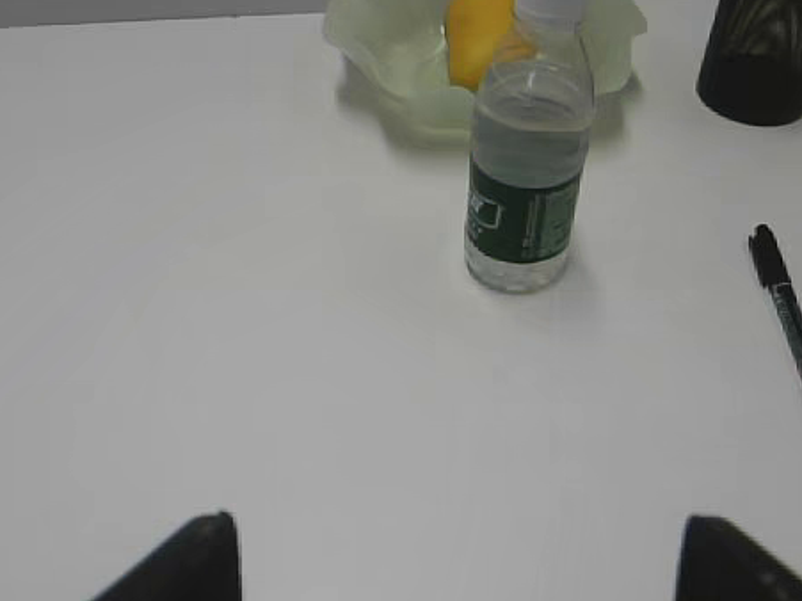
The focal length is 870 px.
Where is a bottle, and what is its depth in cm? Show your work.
Pixel: (532, 121)
Edges: (475, 113), (587, 133)
Span in the image = sqrt((587 - 475)^2 + (133 - 113)^2) = 114 px
Actual span ≈ 5.4 cm
Distance = focal length * actual span / span in the image = 870 * 5.4 / 114 = 41.2 cm
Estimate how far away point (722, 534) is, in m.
0.11
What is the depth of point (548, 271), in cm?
48.1
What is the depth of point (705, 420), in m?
0.44
